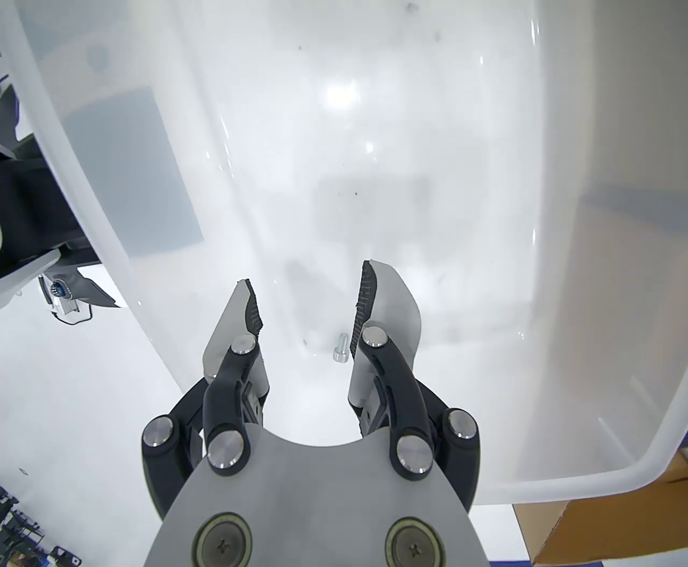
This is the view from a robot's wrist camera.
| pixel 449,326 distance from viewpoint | 18 cm |
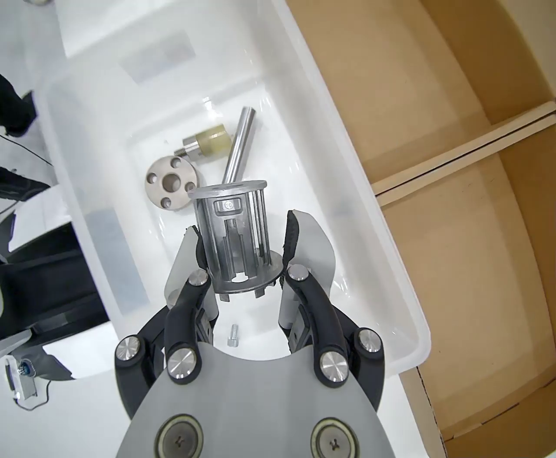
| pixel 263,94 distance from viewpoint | 22 cm |
